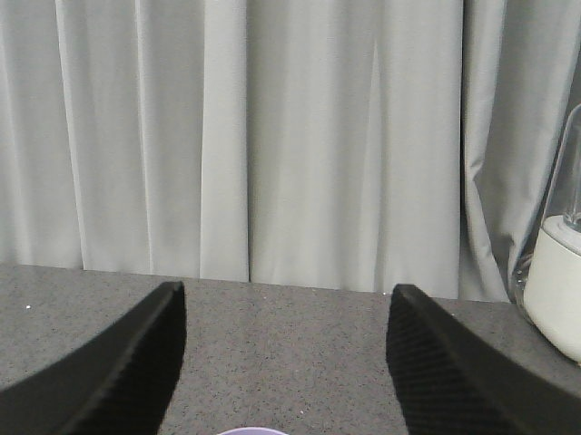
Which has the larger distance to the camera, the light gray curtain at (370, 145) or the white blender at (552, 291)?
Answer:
the light gray curtain
